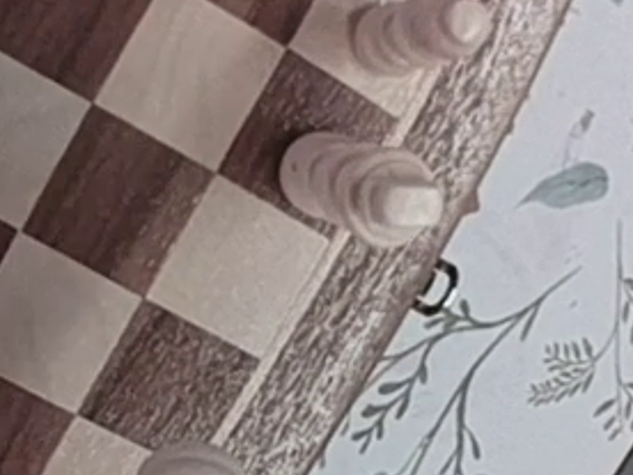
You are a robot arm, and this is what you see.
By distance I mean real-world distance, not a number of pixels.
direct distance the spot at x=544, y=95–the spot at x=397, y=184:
11 cm.
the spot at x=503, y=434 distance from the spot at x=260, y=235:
11 cm.
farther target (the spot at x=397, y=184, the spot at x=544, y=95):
The spot at x=544, y=95.
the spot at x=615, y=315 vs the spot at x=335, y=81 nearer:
The spot at x=335, y=81.
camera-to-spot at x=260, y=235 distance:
17 cm.
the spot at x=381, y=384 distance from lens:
21 cm.
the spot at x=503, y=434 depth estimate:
22 cm.
